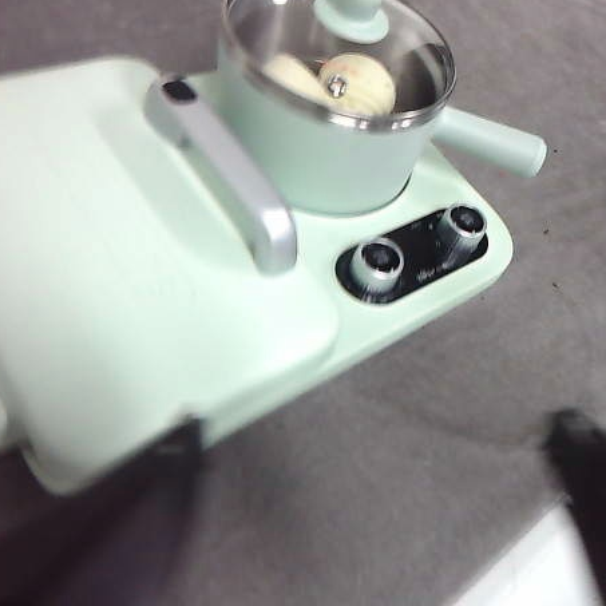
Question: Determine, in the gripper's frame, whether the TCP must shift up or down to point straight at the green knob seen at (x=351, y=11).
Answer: up

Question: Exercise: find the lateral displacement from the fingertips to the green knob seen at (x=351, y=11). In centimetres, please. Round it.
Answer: left by 2

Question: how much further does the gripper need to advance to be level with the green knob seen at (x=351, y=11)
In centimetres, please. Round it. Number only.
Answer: 30

